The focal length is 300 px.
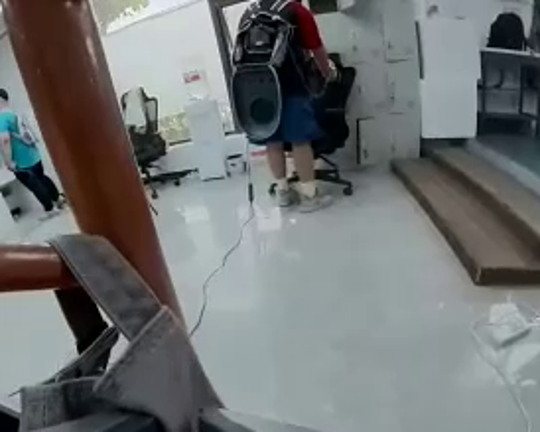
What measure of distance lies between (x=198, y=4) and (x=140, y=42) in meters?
0.76

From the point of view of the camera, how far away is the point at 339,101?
7.333ft

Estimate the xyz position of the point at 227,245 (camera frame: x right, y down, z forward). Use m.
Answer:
(-0.253, 0.177, 1.790)

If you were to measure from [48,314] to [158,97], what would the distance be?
2751 mm

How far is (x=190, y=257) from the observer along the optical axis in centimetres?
170.3

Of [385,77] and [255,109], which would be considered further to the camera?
[385,77]

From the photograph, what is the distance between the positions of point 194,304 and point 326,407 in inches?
29.49

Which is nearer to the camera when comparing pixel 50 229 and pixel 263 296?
pixel 263 296

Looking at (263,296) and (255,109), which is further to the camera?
(255,109)

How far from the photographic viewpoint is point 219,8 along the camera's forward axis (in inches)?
112.71

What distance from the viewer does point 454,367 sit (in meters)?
0.86

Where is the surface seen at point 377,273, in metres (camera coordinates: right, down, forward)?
(0.500, 0.250, 1.373)

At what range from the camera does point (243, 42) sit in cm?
177.9

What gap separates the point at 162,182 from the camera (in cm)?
334.9

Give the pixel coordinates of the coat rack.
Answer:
(50, 58)

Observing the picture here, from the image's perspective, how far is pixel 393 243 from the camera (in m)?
1.59

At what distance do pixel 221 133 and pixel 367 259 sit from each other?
2118 millimetres

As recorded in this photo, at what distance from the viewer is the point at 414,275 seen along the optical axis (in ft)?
4.36
